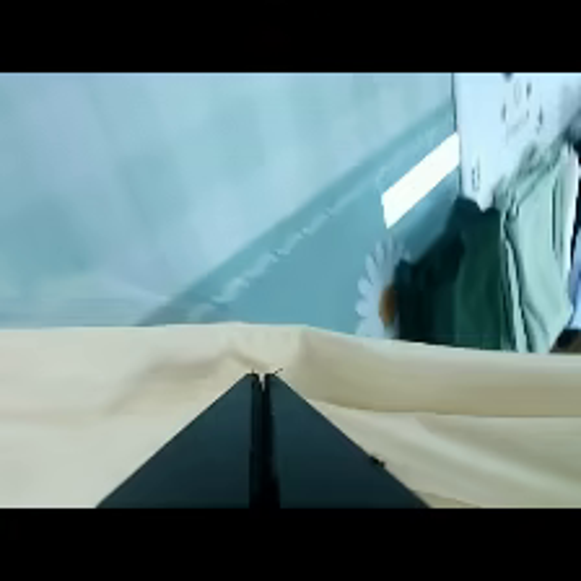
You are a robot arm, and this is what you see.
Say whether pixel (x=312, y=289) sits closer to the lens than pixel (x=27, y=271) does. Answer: nope
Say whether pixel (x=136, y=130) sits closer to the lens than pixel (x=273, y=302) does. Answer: yep
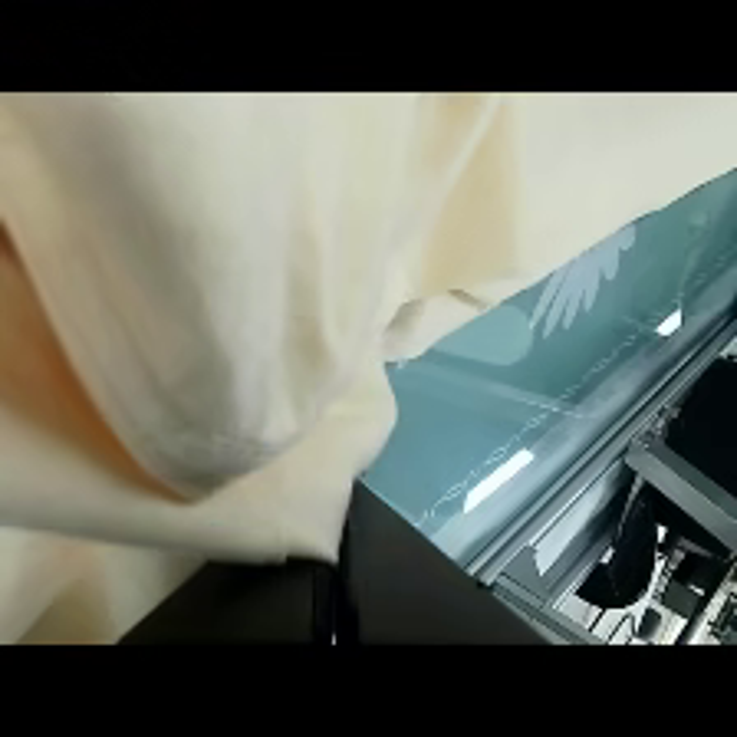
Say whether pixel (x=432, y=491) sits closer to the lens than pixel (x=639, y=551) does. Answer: yep
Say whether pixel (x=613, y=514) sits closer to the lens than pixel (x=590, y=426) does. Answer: nope
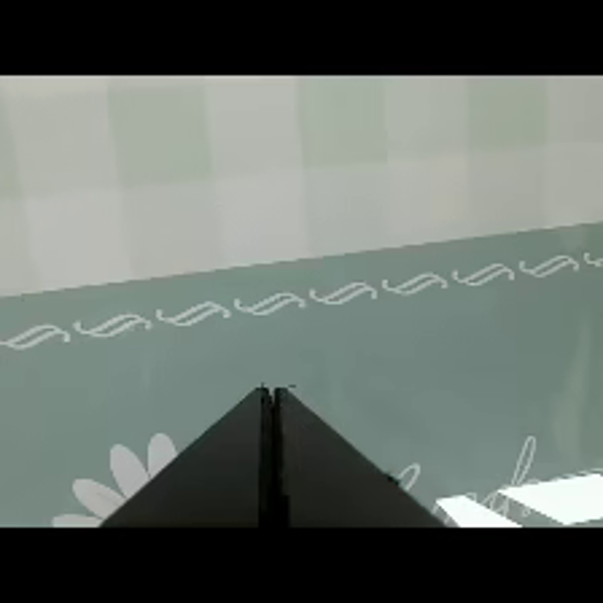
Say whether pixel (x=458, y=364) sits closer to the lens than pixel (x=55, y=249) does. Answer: nope
